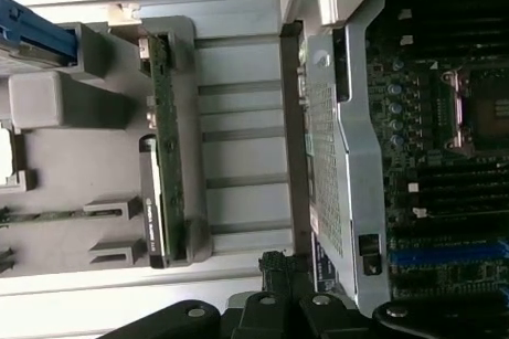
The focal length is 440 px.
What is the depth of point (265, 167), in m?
0.371
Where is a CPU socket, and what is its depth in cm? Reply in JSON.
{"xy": [501, 115], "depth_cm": 35.5}
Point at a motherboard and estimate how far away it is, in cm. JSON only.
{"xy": [491, 91], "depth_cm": 35.4}
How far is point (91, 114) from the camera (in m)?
0.282
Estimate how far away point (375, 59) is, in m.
0.353
